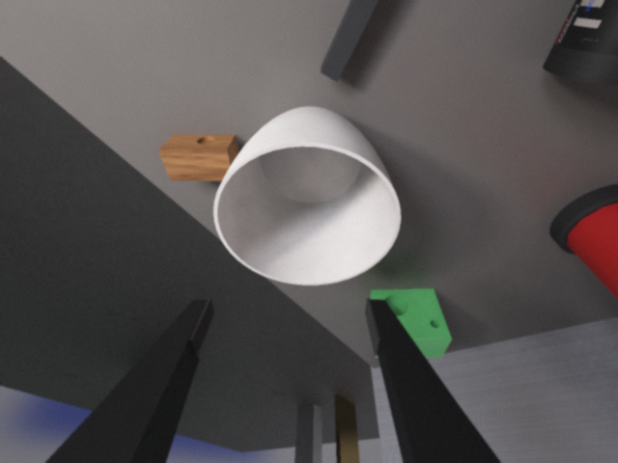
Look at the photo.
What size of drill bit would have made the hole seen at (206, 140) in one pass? 0.016 m
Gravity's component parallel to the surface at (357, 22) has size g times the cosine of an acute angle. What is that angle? 90 degrees
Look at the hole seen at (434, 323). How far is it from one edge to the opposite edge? 0.011 m
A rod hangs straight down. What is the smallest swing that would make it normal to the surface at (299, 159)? 0 degrees
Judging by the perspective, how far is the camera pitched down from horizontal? 48 degrees
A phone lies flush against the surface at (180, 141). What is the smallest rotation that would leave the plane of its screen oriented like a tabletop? 90 degrees
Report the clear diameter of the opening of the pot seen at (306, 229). 0.128 m
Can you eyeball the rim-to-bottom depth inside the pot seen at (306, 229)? 0.101 m
